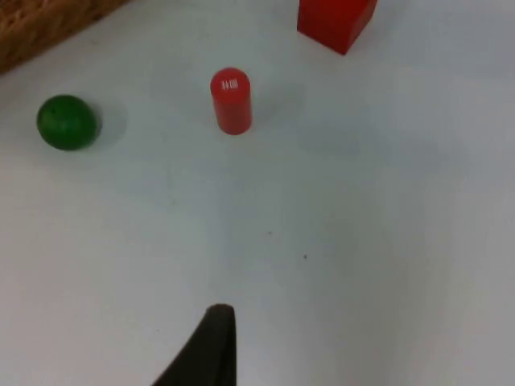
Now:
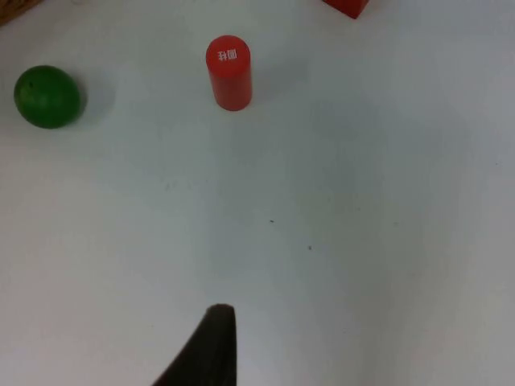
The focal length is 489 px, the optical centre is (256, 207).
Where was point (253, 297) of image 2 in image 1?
[252, 305]
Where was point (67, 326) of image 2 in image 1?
[79, 332]
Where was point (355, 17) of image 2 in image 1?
[344, 53]
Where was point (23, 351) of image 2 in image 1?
[38, 355]
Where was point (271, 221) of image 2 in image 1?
[269, 234]
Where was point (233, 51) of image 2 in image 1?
[235, 81]
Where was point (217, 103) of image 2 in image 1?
[220, 127]
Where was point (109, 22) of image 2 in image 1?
[122, 56]
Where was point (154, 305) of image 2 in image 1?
[160, 312]
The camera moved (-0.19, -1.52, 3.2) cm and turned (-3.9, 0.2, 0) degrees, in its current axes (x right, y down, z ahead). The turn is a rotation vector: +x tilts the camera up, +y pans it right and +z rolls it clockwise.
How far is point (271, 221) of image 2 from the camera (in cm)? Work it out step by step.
Match in image 1: (269, 234)
Lens distortion: small
Corrected for the turn = (269, 234) rotated by (3.9, -0.2, 0) degrees = (267, 201)
Disparity in y = 201 − 221 = -20 px
Pixels from centre = 201 − 207 = -6 px
Depth = (focal length × move down − pixels from centre × move ahead) / disparity = (489 × (-1.52) − (-6) × 3.2) / (-20) = (-743.28 − (-19.2)) / (-20) = -724.08 / (-20) = 36.2 cm
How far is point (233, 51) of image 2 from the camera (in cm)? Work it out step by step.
Match in image 1: (235, 81)
Lens distortion: small
Corrected for the turn = (235, 81) rotated by (3.9, -0.2, 0) degrees = (233, 45)
Disparity in y = 45 − 51 = -6 px, too small to triangulate
Estimated depth ≈ 31.9 cm
